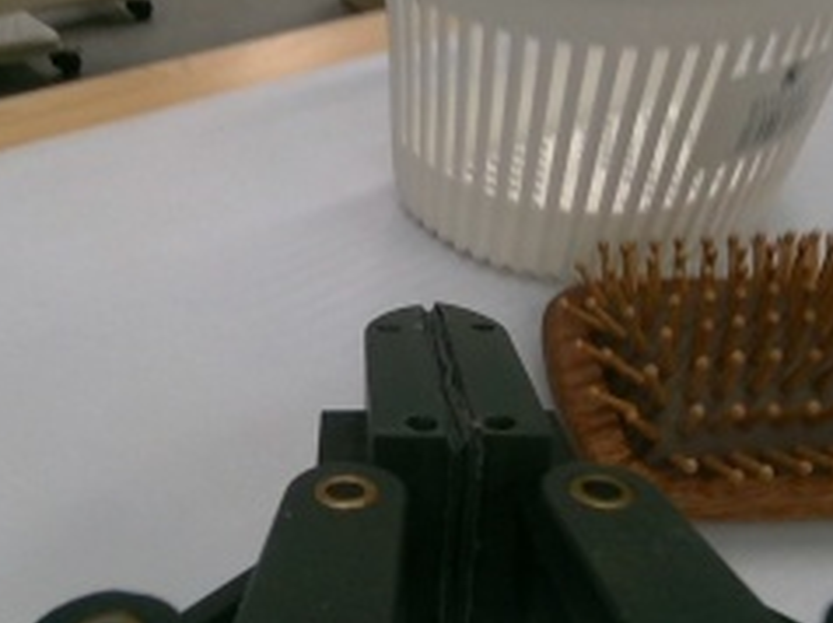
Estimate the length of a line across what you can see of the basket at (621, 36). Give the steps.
Physical span ~ 12.9 cm
Edge pixels: (393, 91), (827, 91)
Apparent span = 827 - 393 = 434 px
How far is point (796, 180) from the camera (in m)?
0.294
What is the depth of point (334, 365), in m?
0.225
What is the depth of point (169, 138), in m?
0.327
